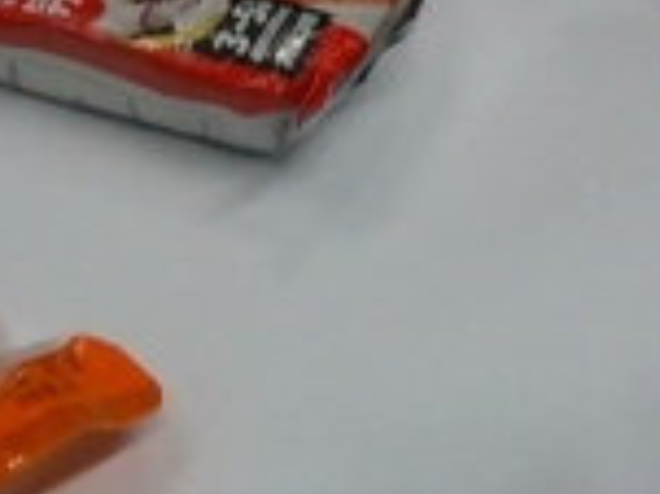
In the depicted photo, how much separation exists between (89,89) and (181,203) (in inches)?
1.85

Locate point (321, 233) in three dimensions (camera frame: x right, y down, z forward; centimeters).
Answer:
(-0.2, -0.4, 25.3)

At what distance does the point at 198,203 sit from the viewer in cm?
25.6

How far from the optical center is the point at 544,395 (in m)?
0.221

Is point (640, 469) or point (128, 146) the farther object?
point (128, 146)

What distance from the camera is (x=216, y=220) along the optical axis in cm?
25.2

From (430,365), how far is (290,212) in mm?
61

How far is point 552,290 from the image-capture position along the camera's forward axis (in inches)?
9.76

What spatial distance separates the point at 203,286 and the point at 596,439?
3.83 inches

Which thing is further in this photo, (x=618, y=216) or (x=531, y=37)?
(x=531, y=37)

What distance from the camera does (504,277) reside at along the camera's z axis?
249 millimetres

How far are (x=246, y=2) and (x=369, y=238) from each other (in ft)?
0.247

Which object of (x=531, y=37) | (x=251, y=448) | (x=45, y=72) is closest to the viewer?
(x=251, y=448)

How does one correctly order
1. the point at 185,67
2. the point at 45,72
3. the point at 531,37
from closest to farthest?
the point at 185,67 → the point at 45,72 → the point at 531,37

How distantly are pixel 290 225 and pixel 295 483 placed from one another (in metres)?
0.079

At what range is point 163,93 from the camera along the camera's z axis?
10.08 inches

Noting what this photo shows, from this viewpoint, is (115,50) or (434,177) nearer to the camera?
(115,50)

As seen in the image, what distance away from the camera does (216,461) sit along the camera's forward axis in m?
0.197

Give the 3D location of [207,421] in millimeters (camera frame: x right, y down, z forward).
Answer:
(-26, 36, 204)

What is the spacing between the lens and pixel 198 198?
25.8cm

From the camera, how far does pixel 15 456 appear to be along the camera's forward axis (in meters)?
0.166

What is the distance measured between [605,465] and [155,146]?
0.484ft

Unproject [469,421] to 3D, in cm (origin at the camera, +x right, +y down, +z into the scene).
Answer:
(3.1, 3.8, 21.3)
